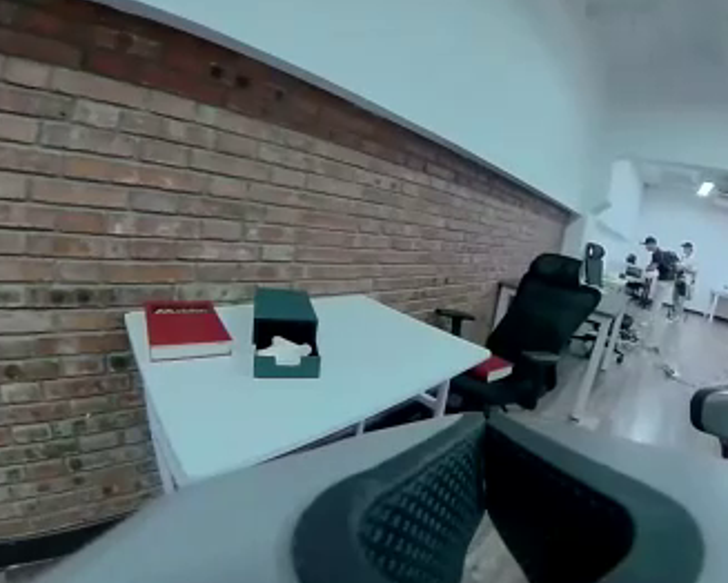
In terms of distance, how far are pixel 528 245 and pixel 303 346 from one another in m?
2.13

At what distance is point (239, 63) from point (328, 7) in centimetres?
28.4

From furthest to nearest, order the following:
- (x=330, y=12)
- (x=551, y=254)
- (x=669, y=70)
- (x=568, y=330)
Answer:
(x=669, y=70), (x=551, y=254), (x=568, y=330), (x=330, y=12)

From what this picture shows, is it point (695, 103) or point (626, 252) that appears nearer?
point (695, 103)

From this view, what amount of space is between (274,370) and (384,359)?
0.27m

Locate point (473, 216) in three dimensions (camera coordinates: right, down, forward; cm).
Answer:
(58.4, -41.1, 173.8)

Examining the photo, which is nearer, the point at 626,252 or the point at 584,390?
the point at 584,390

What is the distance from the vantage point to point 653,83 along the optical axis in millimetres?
1990

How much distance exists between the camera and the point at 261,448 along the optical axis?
50.5 centimetres

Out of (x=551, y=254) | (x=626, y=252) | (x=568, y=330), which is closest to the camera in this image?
(x=568, y=330)

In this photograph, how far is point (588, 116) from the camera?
220.4 centimetres

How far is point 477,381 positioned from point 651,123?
9.697ft

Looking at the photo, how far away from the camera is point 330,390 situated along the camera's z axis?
2.227 ft

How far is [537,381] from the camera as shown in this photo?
1.33 metres

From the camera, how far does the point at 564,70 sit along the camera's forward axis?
1705 mm

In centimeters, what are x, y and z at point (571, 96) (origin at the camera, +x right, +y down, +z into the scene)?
(143.2, -144.5, 187.2)

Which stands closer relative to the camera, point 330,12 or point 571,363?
point 330,12

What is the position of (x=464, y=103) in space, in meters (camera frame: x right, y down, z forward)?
(0.377, -0.784, 1.218)

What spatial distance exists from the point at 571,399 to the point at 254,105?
2.54m

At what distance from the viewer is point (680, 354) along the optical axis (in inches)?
111.04

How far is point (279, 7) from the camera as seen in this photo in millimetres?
700

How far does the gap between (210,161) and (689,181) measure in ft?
18.94

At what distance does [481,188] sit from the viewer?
170.9cm
